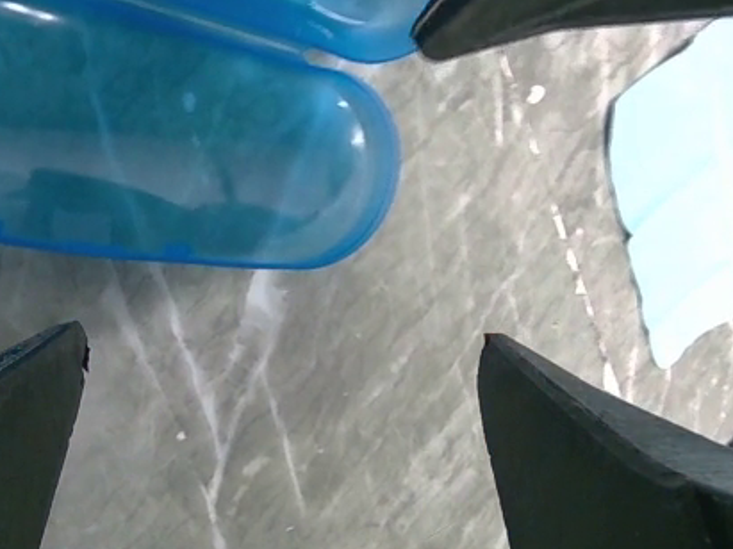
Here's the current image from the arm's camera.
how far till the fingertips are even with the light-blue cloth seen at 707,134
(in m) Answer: about 0.156m
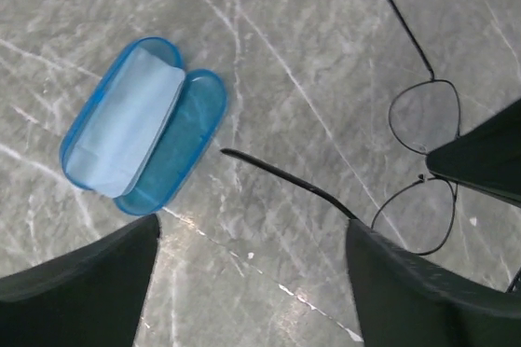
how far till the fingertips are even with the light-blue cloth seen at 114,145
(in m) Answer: about 0.171m
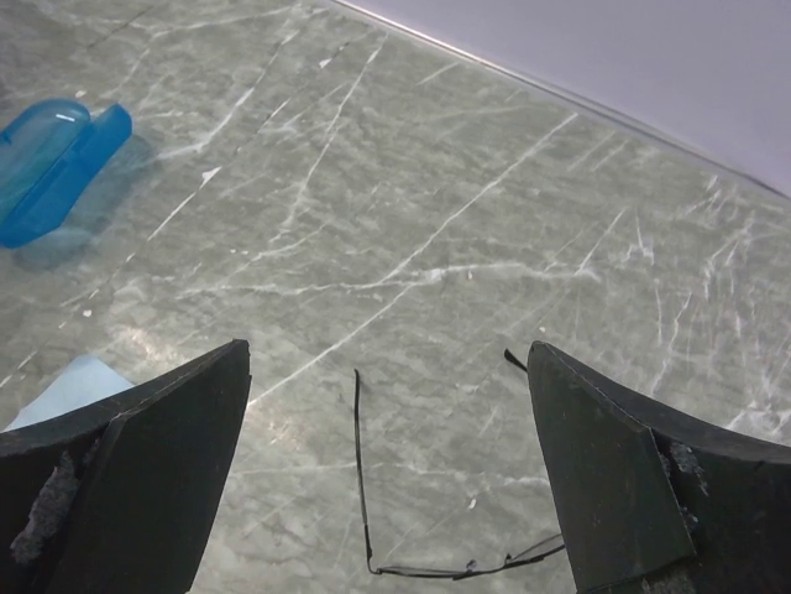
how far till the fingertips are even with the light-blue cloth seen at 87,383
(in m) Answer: about 0.094m
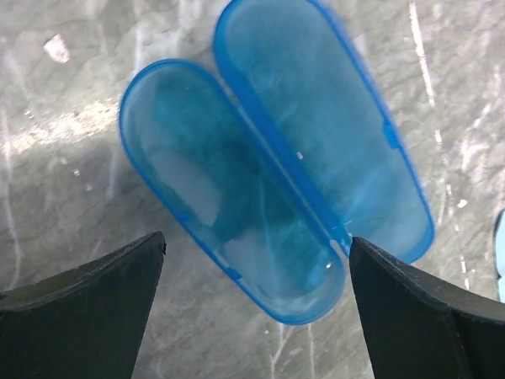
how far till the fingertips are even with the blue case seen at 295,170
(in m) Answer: about 0.055m
